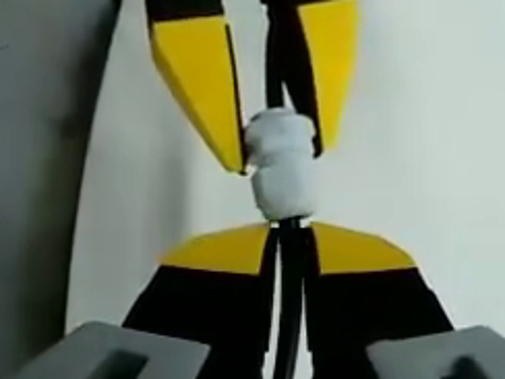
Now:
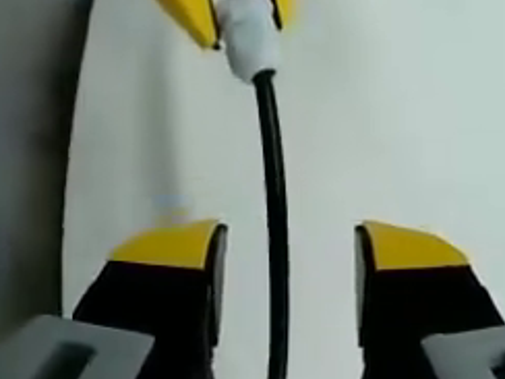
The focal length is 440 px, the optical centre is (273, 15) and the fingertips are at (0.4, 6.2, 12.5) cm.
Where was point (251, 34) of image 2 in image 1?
[283, 177]
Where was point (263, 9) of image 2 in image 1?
[302, 139]
